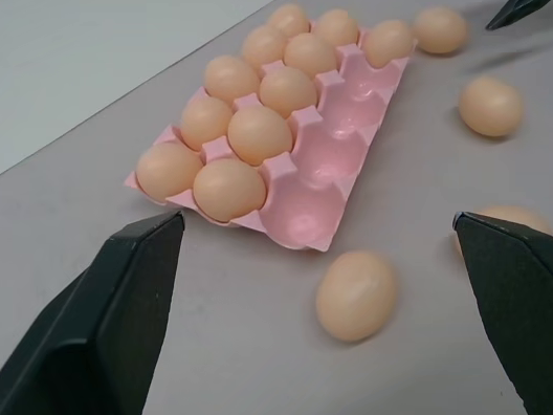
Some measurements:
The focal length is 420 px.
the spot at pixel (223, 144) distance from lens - 26.2cm
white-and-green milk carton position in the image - can't see any white-and-green milk carton
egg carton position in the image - (312, 213)
